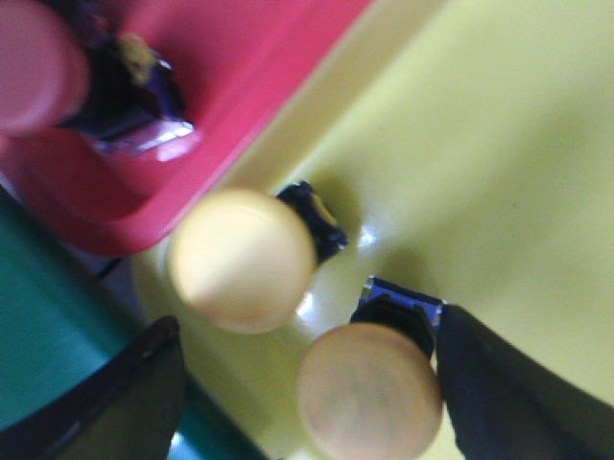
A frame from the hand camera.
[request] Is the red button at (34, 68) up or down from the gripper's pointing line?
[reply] Up.
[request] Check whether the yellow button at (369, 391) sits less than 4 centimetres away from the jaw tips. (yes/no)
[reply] Yes.
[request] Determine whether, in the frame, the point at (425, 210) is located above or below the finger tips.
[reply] Above.
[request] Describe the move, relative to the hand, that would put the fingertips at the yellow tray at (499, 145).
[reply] 7.2 centimetres right; 3.5 centimetres up; 7.8 centimetres forward.
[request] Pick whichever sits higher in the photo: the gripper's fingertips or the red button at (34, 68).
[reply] The red button at (34, 68).
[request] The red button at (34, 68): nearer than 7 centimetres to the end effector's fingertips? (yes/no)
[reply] No.
